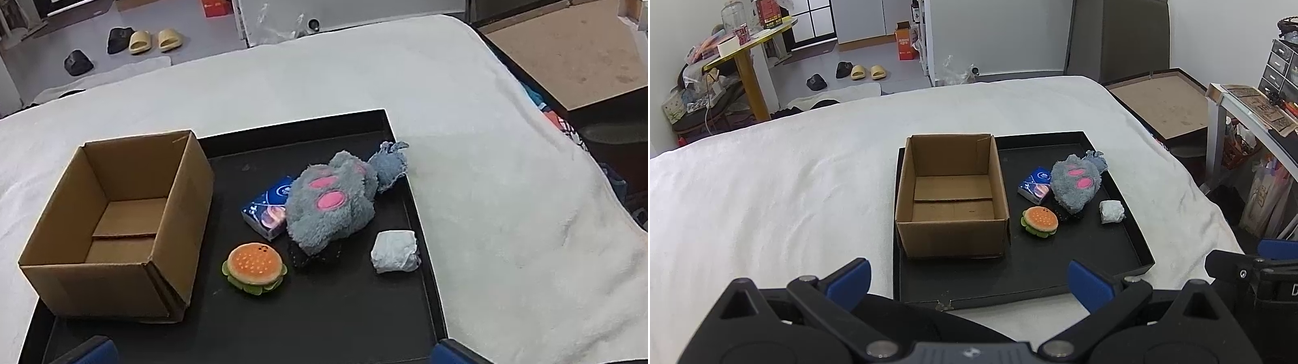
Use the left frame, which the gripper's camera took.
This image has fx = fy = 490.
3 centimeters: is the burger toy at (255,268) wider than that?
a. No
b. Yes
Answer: b
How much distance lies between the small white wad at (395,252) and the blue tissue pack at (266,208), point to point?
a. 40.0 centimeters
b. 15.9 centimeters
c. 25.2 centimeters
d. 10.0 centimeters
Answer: b
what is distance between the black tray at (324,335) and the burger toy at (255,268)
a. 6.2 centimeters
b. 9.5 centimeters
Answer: b
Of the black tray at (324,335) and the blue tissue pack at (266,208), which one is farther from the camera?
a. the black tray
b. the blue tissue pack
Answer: b
